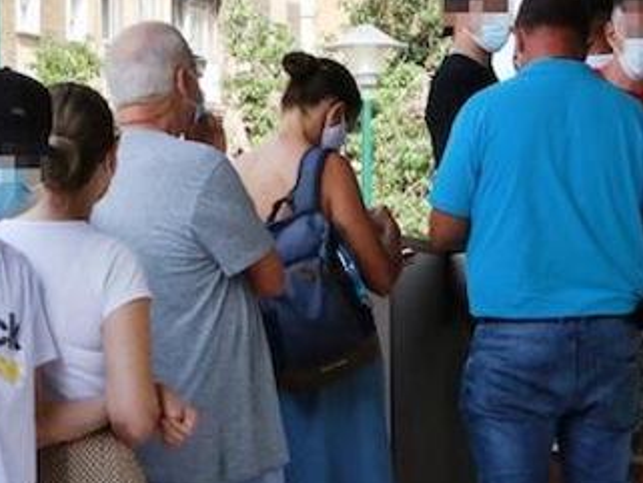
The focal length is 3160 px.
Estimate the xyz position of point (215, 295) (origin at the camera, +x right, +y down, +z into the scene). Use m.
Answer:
(-0.19, 0.10, 5.67)

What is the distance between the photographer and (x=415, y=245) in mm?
9479

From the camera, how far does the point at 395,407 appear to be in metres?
9.66

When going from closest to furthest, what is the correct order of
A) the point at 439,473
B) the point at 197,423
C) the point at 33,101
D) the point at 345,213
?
the point at 33,101
the point at 197,423
the point at 345,213
the point at 439,473

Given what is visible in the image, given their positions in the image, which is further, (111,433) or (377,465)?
(377,465)

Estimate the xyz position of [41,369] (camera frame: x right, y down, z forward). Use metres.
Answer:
(-0.45, 0.20, 5.01)

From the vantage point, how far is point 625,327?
667 cm

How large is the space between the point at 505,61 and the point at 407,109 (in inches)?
1304

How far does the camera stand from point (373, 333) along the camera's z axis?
6.65 meters

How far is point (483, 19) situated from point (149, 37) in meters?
2.82

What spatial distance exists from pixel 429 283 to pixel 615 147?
3.37 m

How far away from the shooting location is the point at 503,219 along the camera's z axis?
6.67 metres

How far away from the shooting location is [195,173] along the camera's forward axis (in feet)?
18.5

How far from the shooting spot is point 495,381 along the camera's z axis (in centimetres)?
665

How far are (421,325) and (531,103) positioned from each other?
3.30m

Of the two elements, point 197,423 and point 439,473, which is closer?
point 197,423

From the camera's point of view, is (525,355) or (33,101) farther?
(525,355)

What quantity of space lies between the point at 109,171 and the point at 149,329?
0.29m

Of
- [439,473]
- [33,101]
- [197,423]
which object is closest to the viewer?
[33,101]

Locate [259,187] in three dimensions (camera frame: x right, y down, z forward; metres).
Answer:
(-0.13, -0.11, 6.59)

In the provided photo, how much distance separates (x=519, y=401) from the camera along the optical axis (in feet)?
21.8

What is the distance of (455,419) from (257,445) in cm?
474

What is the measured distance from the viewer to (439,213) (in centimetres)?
681
